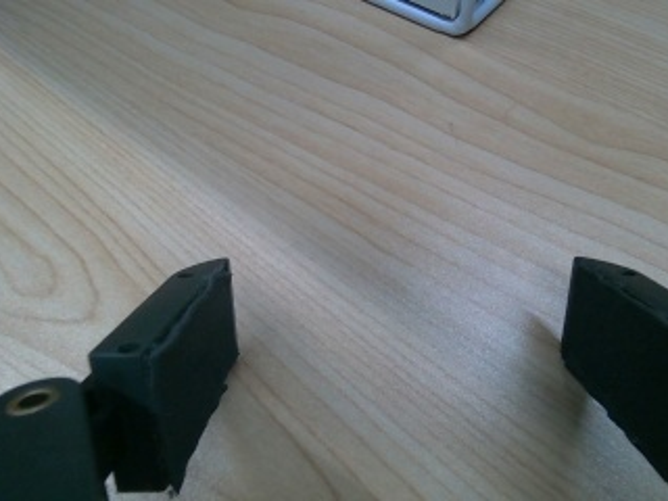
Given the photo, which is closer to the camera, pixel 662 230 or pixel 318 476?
pixel 318 476

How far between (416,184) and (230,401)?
0.277 feet

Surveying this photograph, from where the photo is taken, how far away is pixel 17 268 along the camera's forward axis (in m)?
0.14

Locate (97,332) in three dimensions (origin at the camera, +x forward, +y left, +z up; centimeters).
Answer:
(12.6, 6.3, -2.2)

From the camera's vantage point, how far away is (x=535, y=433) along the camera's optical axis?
107mm

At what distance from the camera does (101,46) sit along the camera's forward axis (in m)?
0.19

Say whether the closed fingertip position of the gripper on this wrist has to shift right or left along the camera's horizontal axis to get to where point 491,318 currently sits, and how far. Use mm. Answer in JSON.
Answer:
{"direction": "right", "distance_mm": 28}

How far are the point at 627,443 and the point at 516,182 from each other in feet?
0.26

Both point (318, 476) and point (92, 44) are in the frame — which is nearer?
point (318, 476)

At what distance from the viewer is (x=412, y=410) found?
0.364ft

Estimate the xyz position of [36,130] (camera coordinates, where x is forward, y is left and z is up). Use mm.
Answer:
(164, 104, 42)

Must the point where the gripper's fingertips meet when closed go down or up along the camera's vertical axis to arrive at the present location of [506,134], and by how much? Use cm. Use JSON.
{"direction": "up", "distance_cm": 4.7}

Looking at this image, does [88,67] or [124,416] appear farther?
[88,67]

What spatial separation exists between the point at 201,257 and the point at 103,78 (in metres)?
0.09

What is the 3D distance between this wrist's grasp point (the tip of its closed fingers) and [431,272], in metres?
0.02

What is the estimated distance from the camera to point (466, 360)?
4.58 inches

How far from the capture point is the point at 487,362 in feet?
0.38

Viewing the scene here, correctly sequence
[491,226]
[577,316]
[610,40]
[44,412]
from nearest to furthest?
[44,412] < [577,316] < [491,226] < [610,40]

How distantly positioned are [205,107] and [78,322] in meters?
0.09

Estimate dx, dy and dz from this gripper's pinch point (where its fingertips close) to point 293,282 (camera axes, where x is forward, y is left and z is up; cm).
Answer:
(1.8, 2.7, -0.3)

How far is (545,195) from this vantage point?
0.14m

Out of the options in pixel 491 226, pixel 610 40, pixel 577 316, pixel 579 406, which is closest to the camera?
pixel 577 316

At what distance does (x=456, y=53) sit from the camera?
176 millimetres

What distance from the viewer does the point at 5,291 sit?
0.13 metres

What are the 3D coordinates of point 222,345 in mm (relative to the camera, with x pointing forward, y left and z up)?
(86, 21, -18)

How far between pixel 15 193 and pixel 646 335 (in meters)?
0.17
